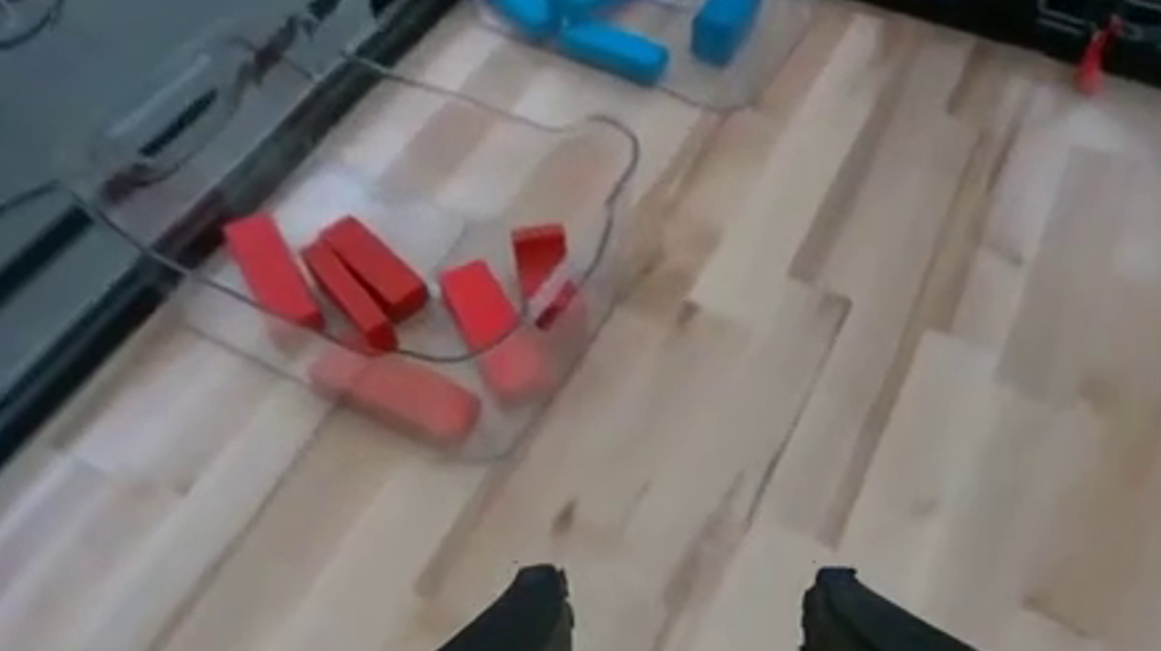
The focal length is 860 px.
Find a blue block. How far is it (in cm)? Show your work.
Location: (612, 49)
Edges: (563, 31), (665, 69)
Size in the image = sqrt((665 - 563)^2 + (69 - 31)^2) = 109 px
Physical size ≈ 7.9 cm
Depth = focal length * physical size / size in the image = 860 * 7.9 / 109 = 62.3 cm
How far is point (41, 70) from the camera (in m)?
1.930
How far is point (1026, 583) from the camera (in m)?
0.416
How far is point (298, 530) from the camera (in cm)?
43.0
